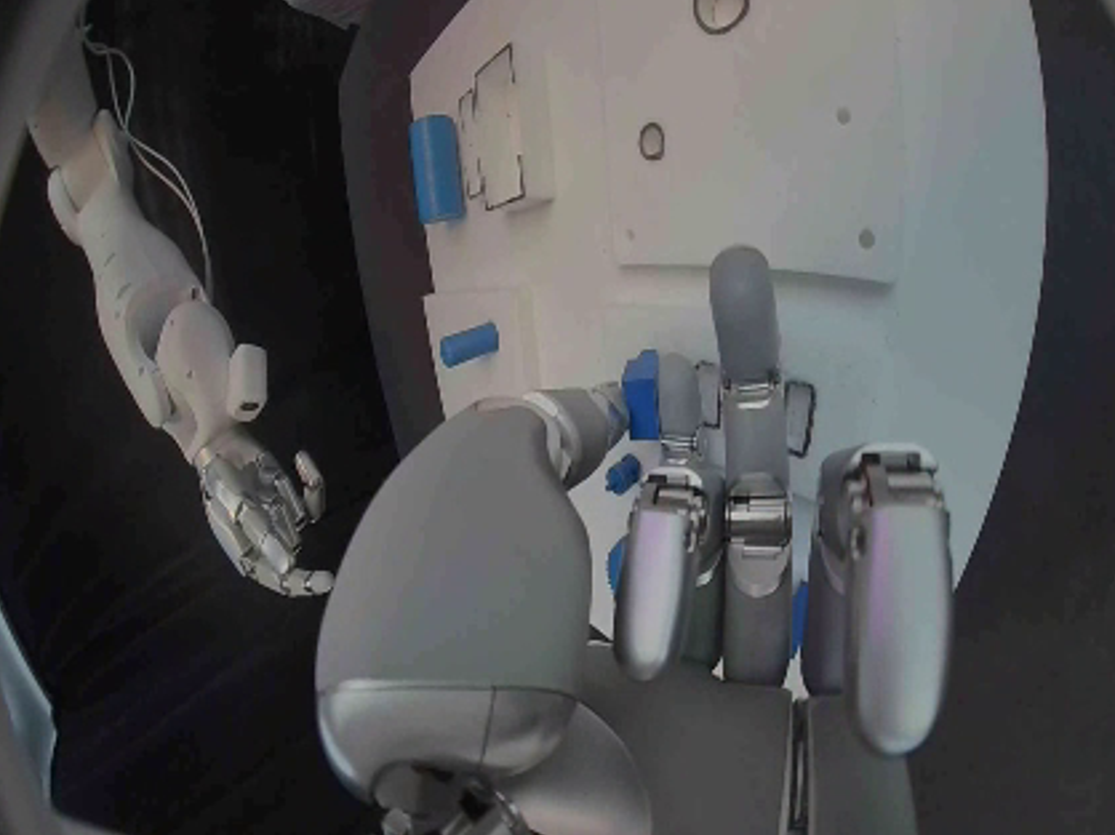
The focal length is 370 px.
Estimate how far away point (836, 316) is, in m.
0.10
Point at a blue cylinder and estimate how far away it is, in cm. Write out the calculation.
Position in the image: (433, 142)
Endpoints: (430, 116), (442, 219)
Span in the image = √((442 - 430)² + (219 - 116)²) = 104 px
True span ≈ 5.6 cm
Distance = focal length · true span / span in the image = 370 · 5.6 / 104 = 19.9 cm
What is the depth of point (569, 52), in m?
0.13
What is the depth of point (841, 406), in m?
0.11
